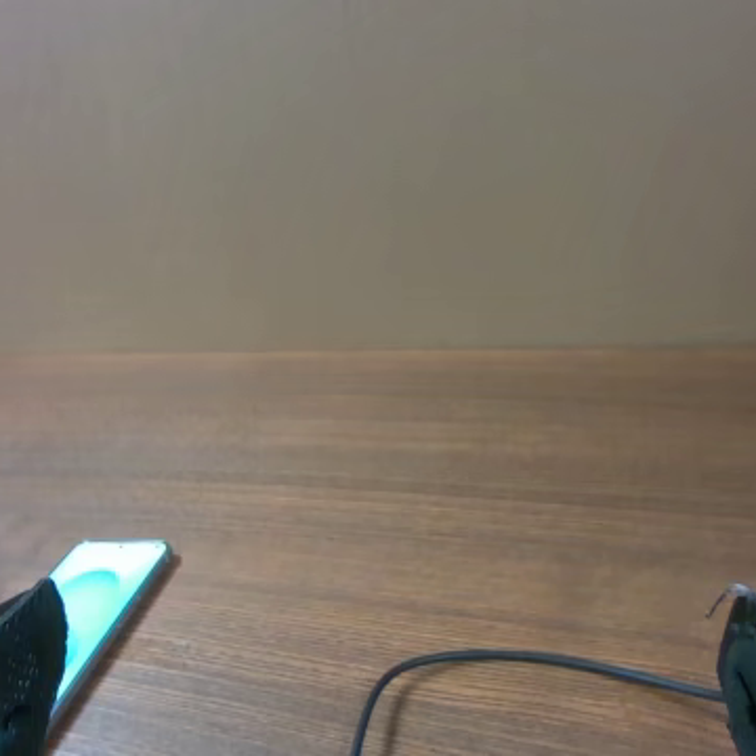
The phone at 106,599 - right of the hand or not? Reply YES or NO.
NO
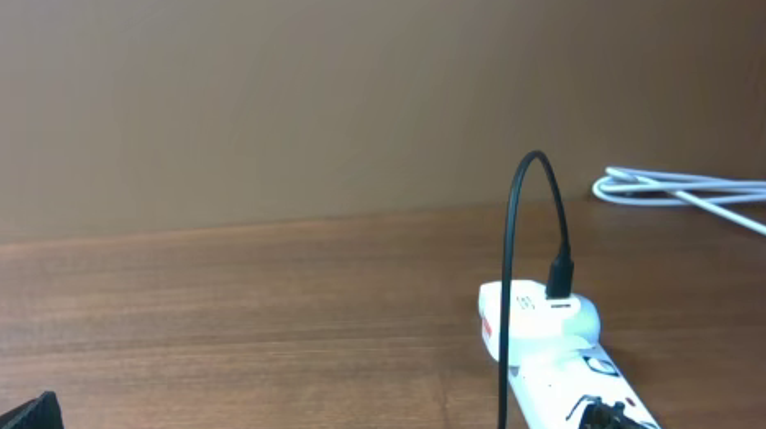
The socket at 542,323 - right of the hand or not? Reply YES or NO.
YES
